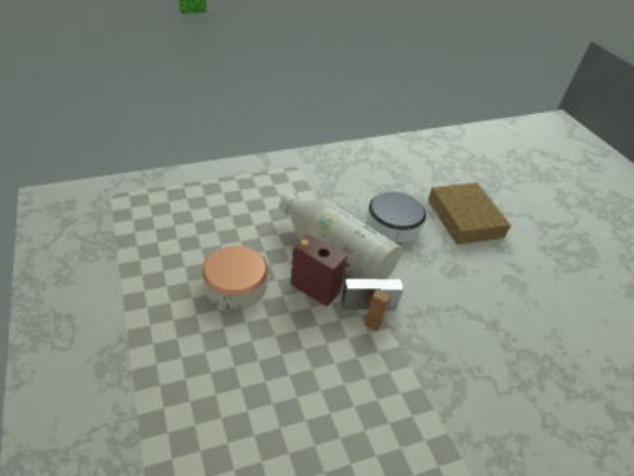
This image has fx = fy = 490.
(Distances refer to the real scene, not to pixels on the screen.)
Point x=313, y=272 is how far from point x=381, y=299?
9.2 cm
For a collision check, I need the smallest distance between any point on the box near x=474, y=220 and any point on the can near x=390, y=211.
3.5 cm
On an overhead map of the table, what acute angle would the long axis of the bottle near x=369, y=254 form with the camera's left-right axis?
42 deg
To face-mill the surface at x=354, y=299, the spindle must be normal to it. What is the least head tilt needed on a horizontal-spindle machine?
0 deg
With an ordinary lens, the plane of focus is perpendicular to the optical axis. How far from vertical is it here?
43 deg
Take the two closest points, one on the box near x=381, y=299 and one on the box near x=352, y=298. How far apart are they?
1.1 cm
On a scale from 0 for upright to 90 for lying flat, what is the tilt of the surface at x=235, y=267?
90 deg
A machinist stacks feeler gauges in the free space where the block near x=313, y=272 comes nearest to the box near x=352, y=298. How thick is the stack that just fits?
0.7 cm
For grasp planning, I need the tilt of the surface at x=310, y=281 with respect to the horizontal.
90 deg
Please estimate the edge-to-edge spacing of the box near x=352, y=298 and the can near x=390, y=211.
10.7 cm
